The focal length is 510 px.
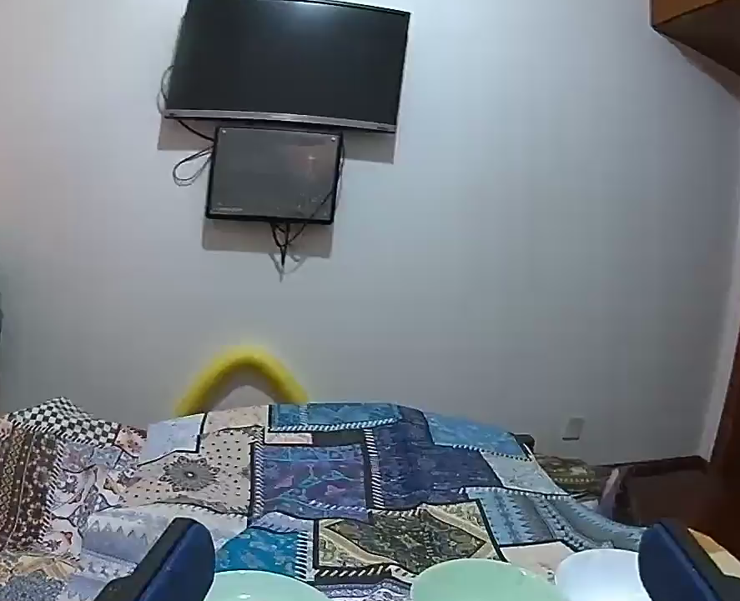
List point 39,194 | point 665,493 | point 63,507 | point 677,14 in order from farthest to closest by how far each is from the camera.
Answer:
1. point 665,493
2. point 677,14
3. point 39,194
4. point 63,507

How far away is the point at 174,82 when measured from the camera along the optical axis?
1.410 meters

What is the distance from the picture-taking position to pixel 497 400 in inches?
72.18

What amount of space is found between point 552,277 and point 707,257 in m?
0.865

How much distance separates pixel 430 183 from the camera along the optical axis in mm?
1681

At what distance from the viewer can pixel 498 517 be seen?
658mm

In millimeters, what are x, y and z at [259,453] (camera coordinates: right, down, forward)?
(-196, 260, 848)

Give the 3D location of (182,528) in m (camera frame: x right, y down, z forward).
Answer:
(-0.043, 0.048, 0.099)

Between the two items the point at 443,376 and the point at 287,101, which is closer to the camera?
the point at 287,101

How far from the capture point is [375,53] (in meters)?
1.519

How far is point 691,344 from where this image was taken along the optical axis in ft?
6.582

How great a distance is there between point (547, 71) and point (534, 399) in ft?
4.154

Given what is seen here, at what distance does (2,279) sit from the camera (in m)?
1.418

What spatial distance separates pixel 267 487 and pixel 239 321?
0.908 metres

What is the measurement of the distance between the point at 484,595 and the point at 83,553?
0.513 m

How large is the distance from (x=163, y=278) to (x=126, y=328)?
0.202 meters

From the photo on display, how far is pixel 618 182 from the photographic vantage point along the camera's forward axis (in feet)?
5.965

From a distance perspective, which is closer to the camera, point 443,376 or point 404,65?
point 404,65

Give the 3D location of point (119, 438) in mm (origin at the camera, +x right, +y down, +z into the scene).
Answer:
(-514, 257, 924)

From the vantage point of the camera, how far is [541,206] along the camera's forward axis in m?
1.768

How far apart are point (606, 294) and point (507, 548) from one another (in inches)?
59.98

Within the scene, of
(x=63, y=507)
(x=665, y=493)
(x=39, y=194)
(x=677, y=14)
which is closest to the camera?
(x=63, y=507)
